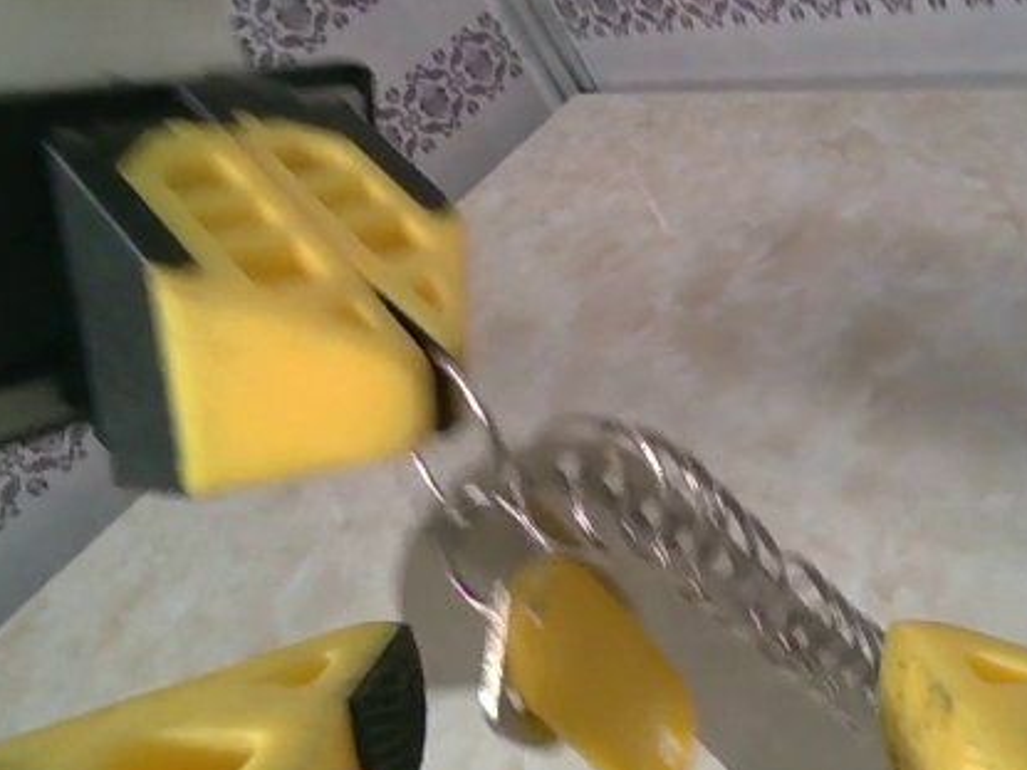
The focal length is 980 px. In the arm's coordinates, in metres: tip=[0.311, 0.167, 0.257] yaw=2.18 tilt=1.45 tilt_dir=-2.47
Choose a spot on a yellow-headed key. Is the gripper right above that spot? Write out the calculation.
Yellow-headed key: pixel (595, 682)
Where the gripper would land: below the picture
Error right in the picture ~ -0.025 m
Error up in the picture ~ 0.027 m
Picture right, in the arm's axes = (cos(yaw), sin(yaw)) = (cos(2.18), sin(2.18)) = (-0.572, 0.820)
Picture up, in the arm's axes = (-sin(yaw), cos(yaw)) = (-0.820, -0.572)
Move = error right * picture right + error up * picture up = -0.025 * (-0.572, 0.820) + 0.027 * (-0.820, -0.572) = (-0.008, -0.036) m
Goal = tip + move = (0.311, 0.167) + (-0.008, -0.036) = (0.303, 0.131) m
Length of the move = sqrt((-0.008)**2 + (-0.036)**2) = 0.037 m
Lined up (within 0.02 m)? 0.037 >= 0.02, so no
